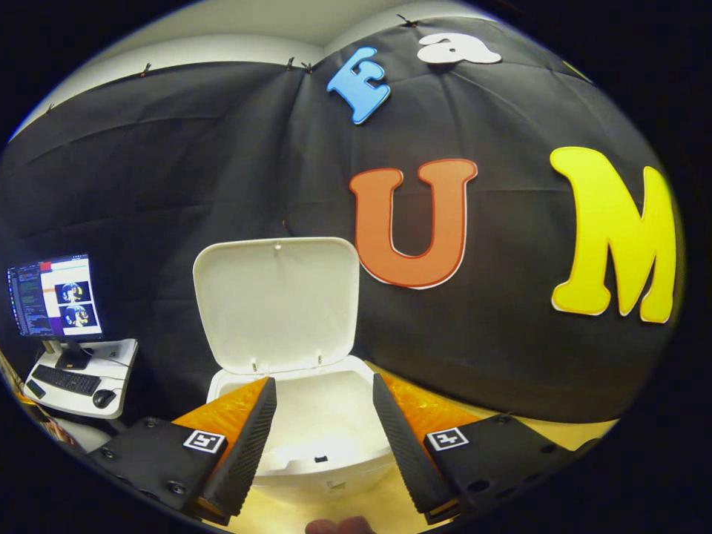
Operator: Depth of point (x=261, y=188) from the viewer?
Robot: I'd estimate 0.712 metres.
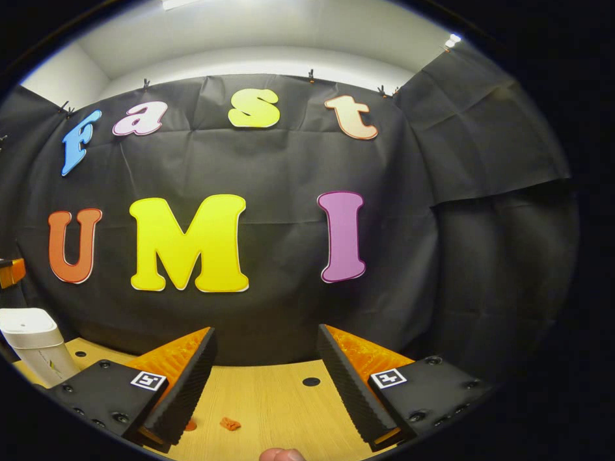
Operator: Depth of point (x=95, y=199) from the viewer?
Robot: I'd estimate 0.396 metres.
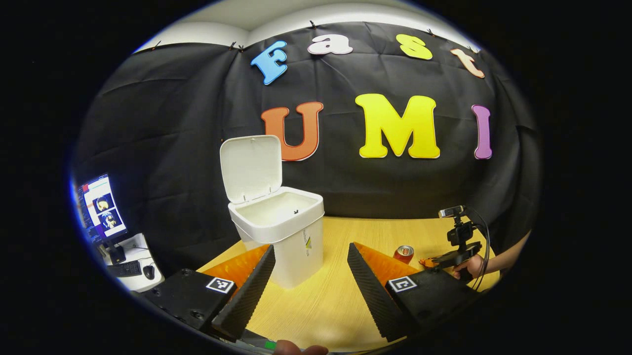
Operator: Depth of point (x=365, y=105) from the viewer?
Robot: I'd estimate 0.557 metres.
